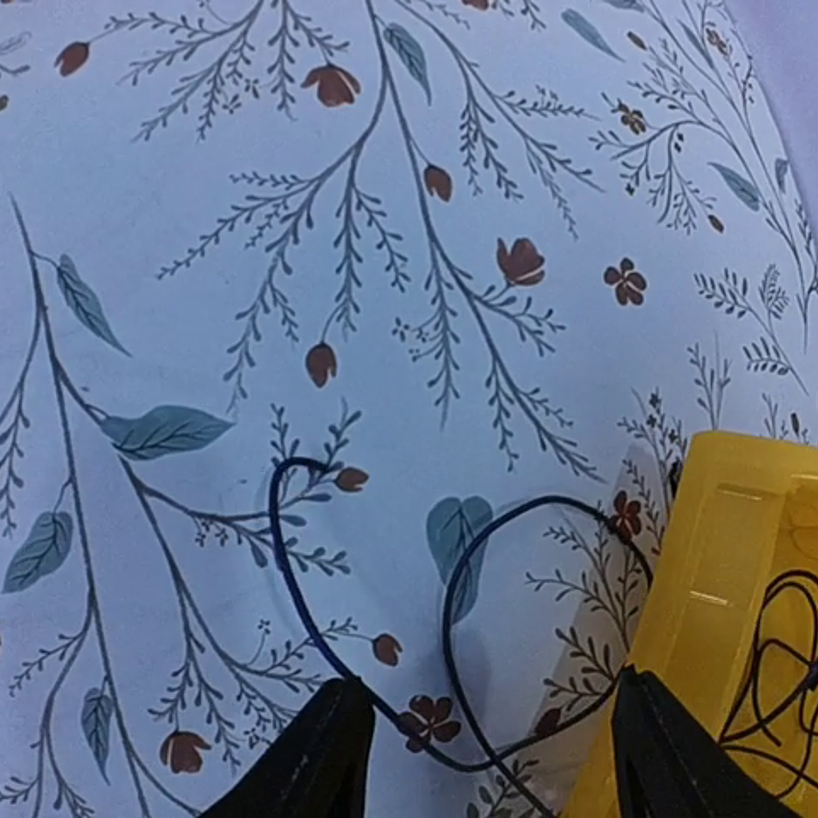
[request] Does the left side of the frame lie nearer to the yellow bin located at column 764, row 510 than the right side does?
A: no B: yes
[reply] A
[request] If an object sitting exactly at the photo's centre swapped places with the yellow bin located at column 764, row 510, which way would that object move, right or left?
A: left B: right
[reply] B
